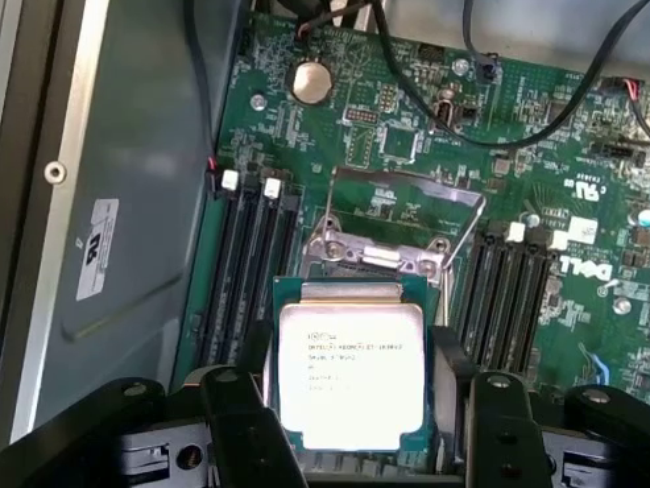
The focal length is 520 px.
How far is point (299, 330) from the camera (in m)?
0.140
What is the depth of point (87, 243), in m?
0.149
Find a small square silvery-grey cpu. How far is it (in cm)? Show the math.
Position in the image: (351, 369)
Endpoints: (350, 450), (352, 300)
Size in pixels = √((352 - 350)² + (450 - 300)²) = 150 px
Physical size ≈ 3.9 cm
Depth = focal length × physical size / size in pixels = 520 × 3.9 / 150 = 13.5 cm
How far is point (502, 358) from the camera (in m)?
0.254
